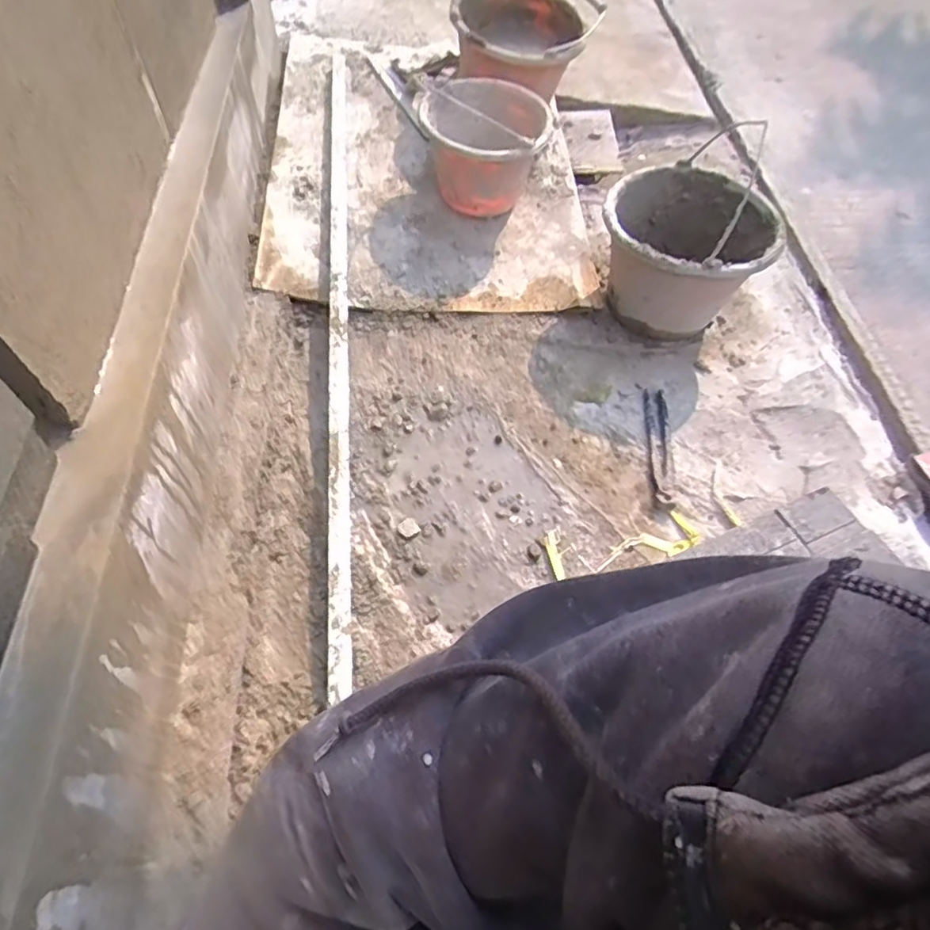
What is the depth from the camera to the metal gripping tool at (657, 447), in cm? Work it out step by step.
Edges: (654, 390), (663, 506)
Physical span across the view: about 18.5 cm
Span in pixels = sqrt((663 - 654)^2 + (506 - 390)^2) = 116 px
Focal length: about 590 px
Depth = focal length * physical span / span in pixels = 590 * 18.5 / 116 = 94.1 cm
